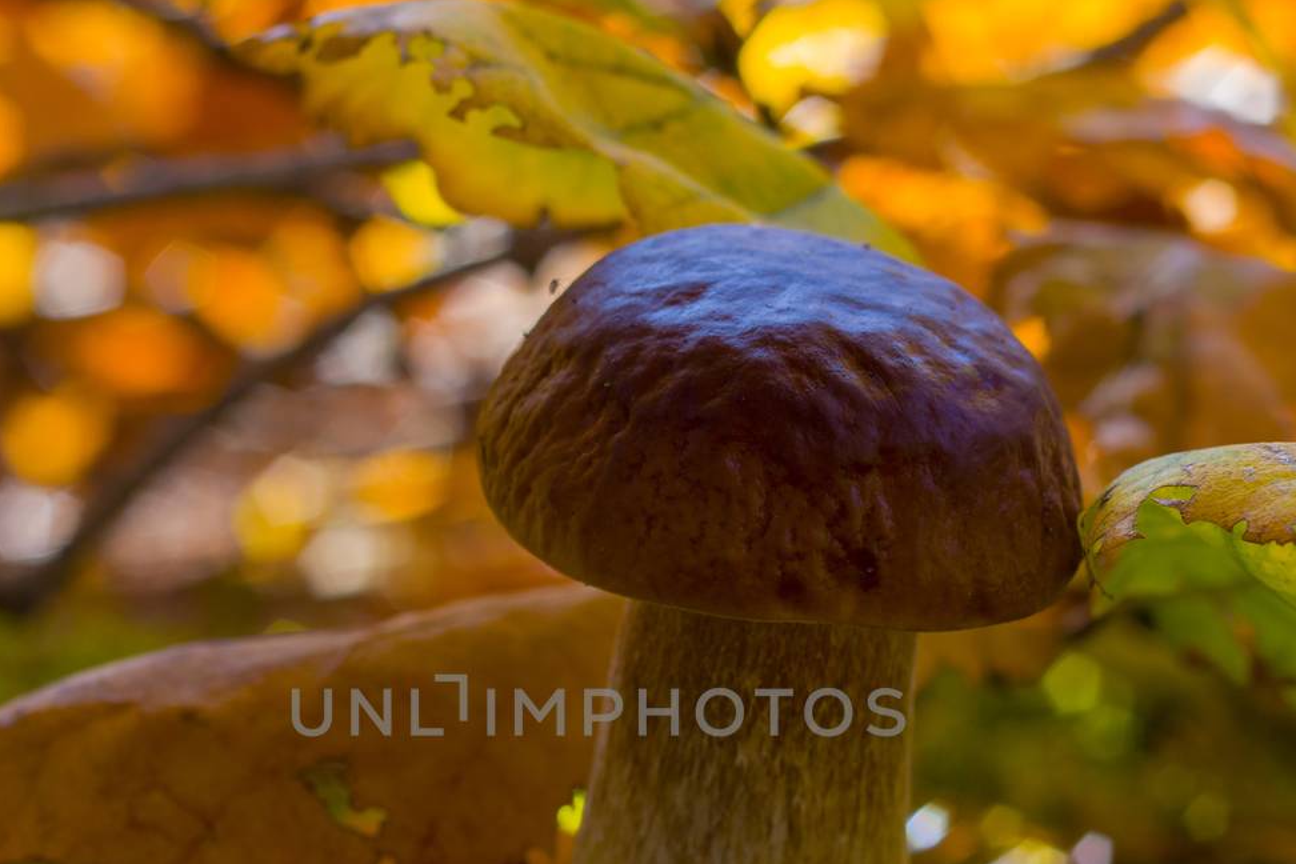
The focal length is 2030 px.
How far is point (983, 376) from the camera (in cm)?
21.1
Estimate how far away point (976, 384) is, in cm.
20.9
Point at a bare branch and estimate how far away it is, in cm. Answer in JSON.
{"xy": [131, 190], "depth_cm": 36.6}
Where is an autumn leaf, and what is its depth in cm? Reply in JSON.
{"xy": [280, 791], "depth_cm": 25.3}
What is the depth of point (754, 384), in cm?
20.3
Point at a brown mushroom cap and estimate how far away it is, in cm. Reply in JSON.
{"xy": [784, 436], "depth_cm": 20.2}
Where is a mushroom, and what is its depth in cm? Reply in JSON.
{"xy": [764, 620], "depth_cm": 21.5}
